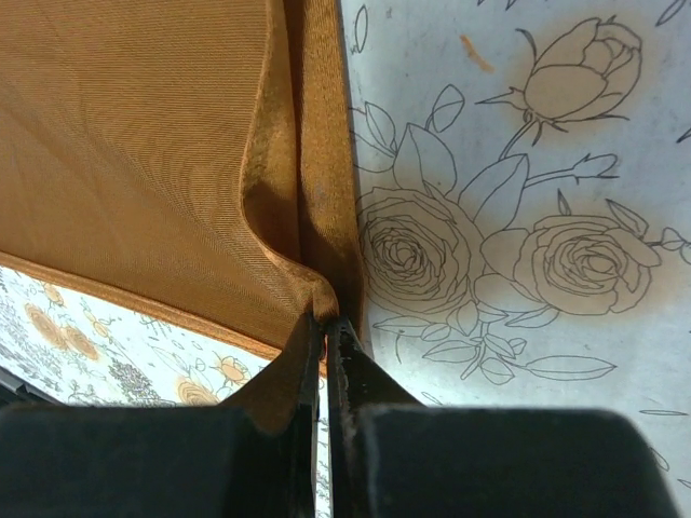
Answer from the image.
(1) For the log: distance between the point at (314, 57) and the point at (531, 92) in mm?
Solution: 47
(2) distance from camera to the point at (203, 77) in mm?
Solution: 126
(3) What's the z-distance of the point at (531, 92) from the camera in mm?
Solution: 88
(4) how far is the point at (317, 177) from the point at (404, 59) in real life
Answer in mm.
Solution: 38
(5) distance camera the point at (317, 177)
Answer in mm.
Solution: 122
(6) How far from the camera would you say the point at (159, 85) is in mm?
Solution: 136
